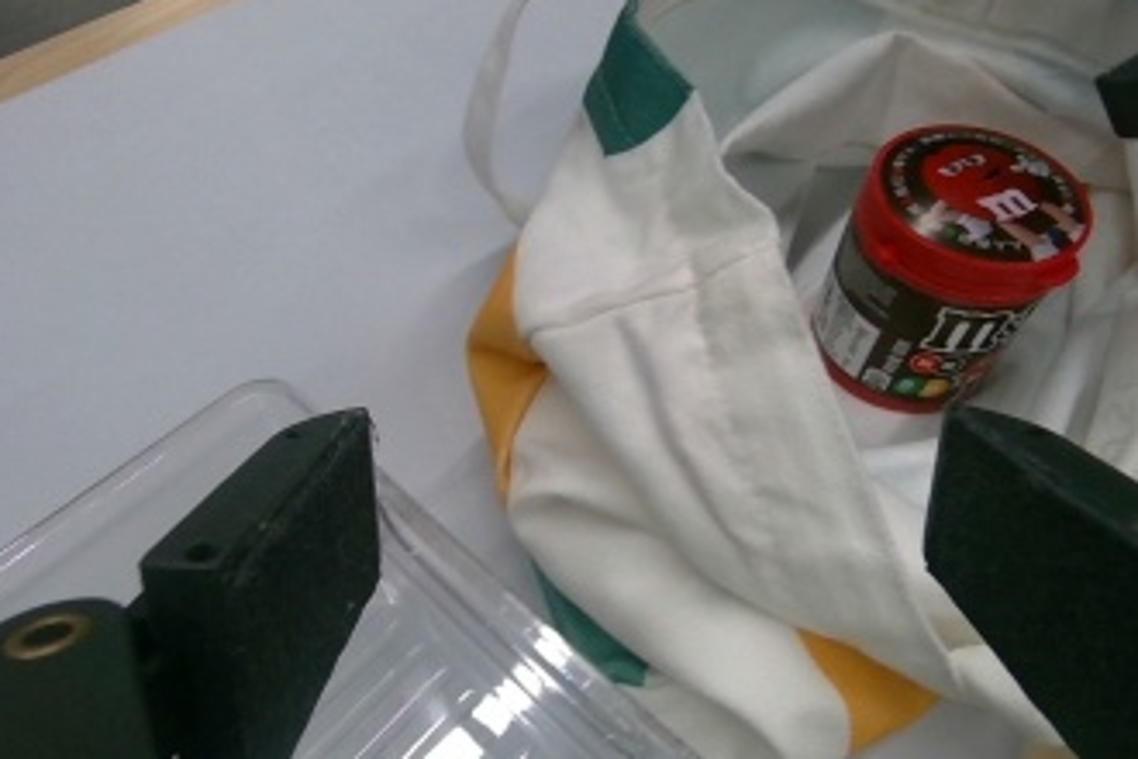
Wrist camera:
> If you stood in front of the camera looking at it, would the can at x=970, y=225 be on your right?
no
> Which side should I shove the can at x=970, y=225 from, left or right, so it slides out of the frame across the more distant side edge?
right
